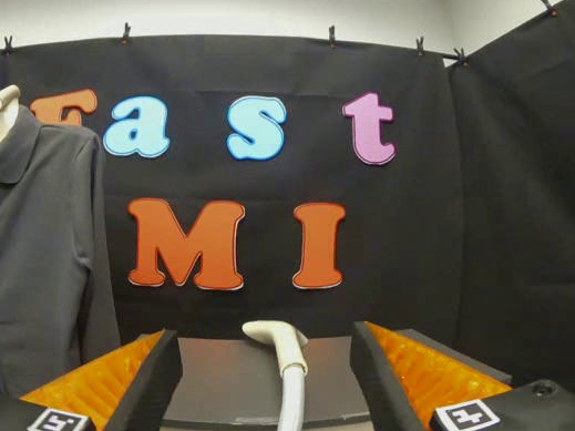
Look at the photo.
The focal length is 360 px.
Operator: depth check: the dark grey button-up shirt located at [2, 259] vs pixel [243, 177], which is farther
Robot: Pixel [243, 177]
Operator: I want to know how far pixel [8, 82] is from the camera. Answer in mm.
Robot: 1110 millimetres
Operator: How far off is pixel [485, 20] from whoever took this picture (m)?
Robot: 1.710 metres
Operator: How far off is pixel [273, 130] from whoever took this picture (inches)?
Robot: 50.3 inches
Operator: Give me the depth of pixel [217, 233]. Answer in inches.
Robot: 48.1 inches
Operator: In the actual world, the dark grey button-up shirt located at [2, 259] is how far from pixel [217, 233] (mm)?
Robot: 802 millimetres
